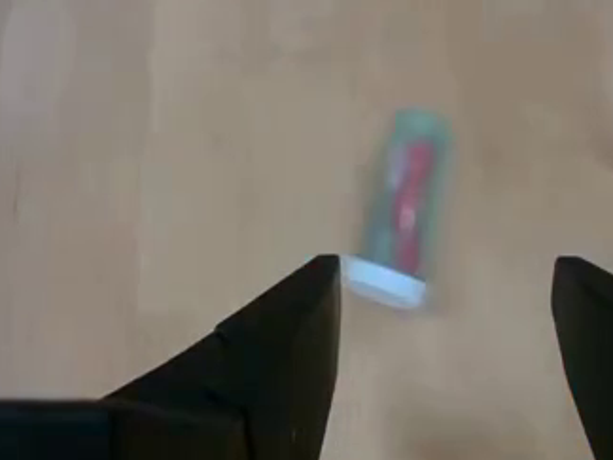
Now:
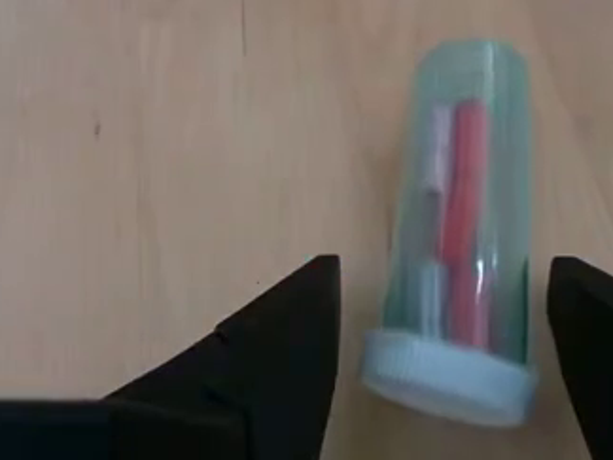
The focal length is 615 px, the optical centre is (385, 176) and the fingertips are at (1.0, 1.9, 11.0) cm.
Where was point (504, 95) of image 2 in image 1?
[430, 139]
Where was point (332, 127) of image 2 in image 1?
[343, 151]
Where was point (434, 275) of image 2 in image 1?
[386, 236]
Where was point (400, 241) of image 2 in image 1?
[370, 217]
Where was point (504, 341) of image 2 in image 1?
[417, 269]
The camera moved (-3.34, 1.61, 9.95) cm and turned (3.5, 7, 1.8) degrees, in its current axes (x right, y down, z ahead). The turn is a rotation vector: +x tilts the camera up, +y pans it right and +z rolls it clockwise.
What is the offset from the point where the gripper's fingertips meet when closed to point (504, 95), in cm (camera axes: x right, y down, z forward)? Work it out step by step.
Match in image 1: (430, 139)
Lens distortion: small
Without the rotation = (430, 139) rotated by (-3.5, -7, -1.8) degrees = (354, 176)
Shift in x = 354 - 504 = -150 px
Pixels from centre = 354 - 385 = -31 px
Depth = (focal length * move right - pixels from centre * move ahead) / shift = (615 * (-3.34) - (-31) * 9.95) / (-150) = (-2054.1 - (-308.45)) / (-150) = -1745.65 / (-150) = 11.6 cm
Right of the camera = (x - centre x) * depth / focal length = (504 - 385) * 11.6 / 615 = 2.2 cm
Down from the camera = (y - centre y) * depth / focal length = (95 - 176) * 11.6 / 615 = -1.5 cm
Offset = (right, down, depth) - fingertips = (2.2, -1.5, 11.6) - (1.0, 1.9, 11.0) = (1.2, -3.4, 0.6) cm
Is that point where the fingertips would close? no
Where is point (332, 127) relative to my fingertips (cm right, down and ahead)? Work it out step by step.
Match in image 1: (343, 151)
Lens distortion: small
Without the rotation = (343, 151) rotated by (-3.5, -7, -1.8) degrees = (266, 191)
Shift in x = 266 - 332 = -66 px
Pixels from centre = 266 - 385 = -119 px
Depth = (focal length * move right - pixels from centre * move ahead) / shift = (615 * (-3.34) - (-119) * 9.95) / (-66) = (-2054.1 - (-1184.05)) / (-66) = -870.05 / (-66) = 13.2 cm
Right of the camera = (x - centre x) * depth / focal length = (332 - 385) * 13.2 / 615 = -1.1 cm
Down from the camera = (y - centre y) * depth / focal length = (127 - 176) * 13.2 / 615 = -1.1 cm
Offset = (right, down, depth) - fingertips = (-1.1, -1.1, 13.2) - (1.0, 1.9, 11.0) = (-2.1, -3.0, 2.2) cm
Is that point where the fingertips would close? no
